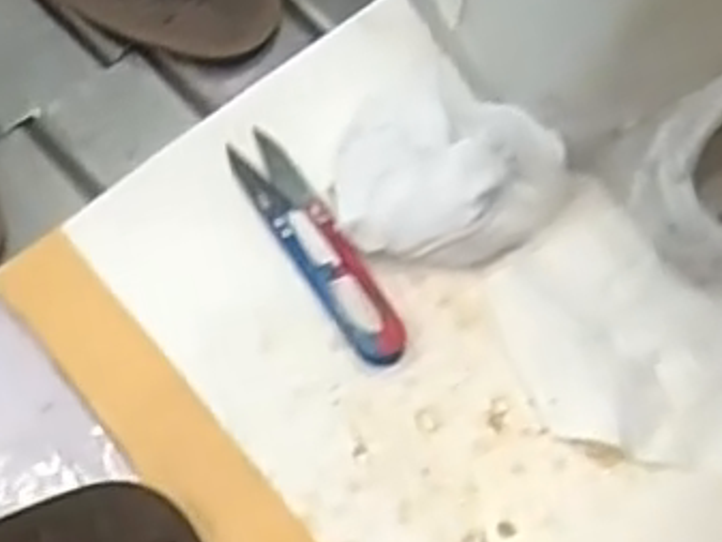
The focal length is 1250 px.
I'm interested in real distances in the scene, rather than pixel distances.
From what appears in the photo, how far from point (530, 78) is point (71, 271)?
0.575 ft

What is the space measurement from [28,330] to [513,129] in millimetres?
185

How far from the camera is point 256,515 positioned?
40.3 centimetres

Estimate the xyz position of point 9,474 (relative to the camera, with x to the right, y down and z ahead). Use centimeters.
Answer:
(-11.4, 6.6, 39.1)

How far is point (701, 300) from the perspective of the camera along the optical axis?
17.72 inches

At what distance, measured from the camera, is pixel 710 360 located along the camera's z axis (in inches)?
17.41

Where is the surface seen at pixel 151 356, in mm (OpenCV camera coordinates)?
(-73, 30, 427)

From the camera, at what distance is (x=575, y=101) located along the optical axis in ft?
1.46

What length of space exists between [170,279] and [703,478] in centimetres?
19.0

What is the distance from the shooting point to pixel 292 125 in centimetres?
47.7

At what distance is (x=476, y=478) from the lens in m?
0.42

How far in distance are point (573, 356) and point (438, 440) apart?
5.5cm

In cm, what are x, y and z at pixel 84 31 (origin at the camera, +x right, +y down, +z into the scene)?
(-12.5, -10.8, 55.9)

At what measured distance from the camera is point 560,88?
444mm

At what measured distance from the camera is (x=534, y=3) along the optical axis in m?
0.43

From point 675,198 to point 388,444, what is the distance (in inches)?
4.91

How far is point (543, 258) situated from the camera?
45.4 centimetres
